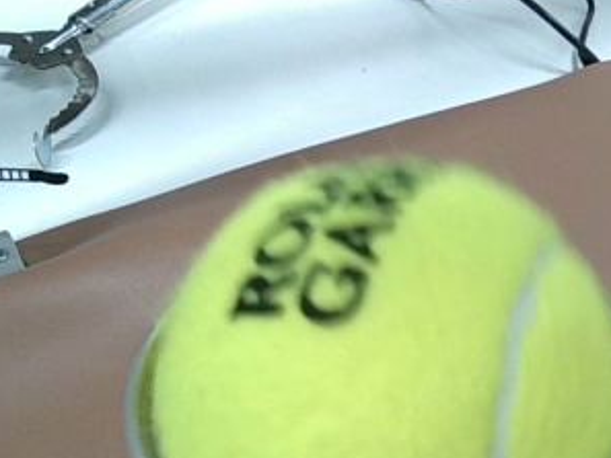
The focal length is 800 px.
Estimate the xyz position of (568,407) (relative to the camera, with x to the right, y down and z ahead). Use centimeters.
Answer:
(3.3, 2.3, 9.6)

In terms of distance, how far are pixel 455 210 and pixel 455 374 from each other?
25 millimetres

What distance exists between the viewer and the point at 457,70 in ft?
2.053

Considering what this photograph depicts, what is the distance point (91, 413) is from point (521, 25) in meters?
0.498

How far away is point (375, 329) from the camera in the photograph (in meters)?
0.097

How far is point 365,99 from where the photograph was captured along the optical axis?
23.27 inches

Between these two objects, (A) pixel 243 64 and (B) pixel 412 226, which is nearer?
(B) pixel 412 226

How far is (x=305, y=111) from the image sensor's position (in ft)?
1.885

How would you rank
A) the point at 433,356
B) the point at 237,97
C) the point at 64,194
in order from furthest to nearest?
1. the point at 237,97
2. the point at 64,194
3. the point at 433,356

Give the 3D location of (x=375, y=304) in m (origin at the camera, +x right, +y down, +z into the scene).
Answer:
(0.009, 0.009, 0.098)

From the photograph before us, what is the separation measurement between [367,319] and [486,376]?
16 millimetres

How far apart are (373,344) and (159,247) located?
358 millimetres

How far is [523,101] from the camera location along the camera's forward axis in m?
0.571

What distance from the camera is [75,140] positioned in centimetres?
54.3

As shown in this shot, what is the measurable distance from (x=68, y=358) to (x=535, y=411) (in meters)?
0.324

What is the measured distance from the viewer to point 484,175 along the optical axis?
1.656ft

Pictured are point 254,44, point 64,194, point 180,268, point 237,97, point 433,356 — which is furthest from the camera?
point 254,44

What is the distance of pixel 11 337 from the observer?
39.3 cm

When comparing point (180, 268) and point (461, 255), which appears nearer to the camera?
point (461, 255)

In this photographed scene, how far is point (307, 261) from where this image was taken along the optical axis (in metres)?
0.104

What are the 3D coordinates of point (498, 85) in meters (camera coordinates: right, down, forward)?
(0.149, -0.110, 0.611)

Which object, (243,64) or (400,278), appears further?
(243,64)

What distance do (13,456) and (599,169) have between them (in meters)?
0.378
